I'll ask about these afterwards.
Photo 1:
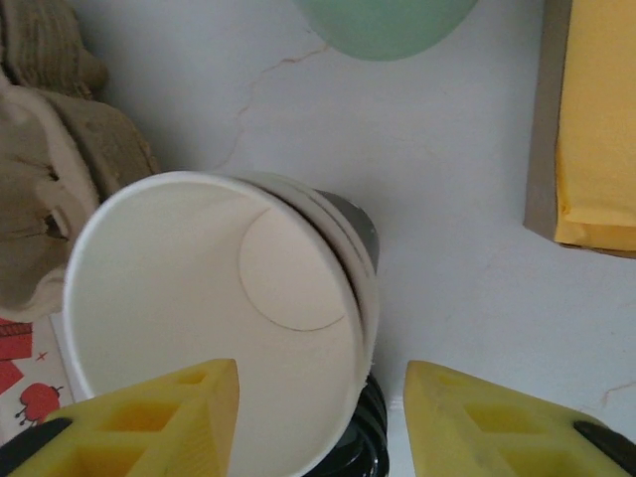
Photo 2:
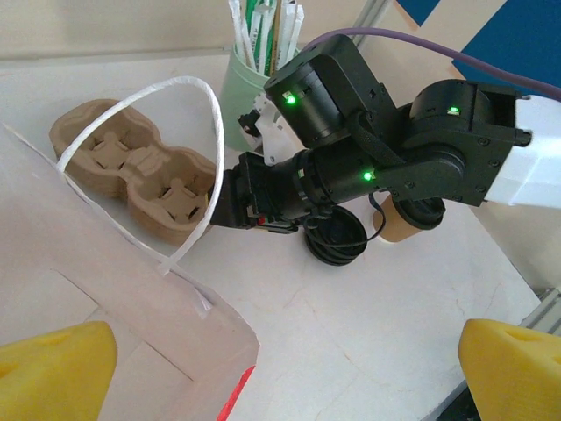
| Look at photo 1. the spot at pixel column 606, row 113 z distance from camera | 6.0in |
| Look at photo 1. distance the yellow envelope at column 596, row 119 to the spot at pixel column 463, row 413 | 5.6in |
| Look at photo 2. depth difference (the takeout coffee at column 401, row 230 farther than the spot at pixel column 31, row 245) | 5.4in |
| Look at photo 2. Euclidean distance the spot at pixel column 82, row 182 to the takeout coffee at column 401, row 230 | 17.7in |
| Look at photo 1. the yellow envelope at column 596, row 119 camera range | 6.0in |
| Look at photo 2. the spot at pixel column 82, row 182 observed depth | 16.4in |
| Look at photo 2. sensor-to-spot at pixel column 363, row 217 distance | 23.5in |
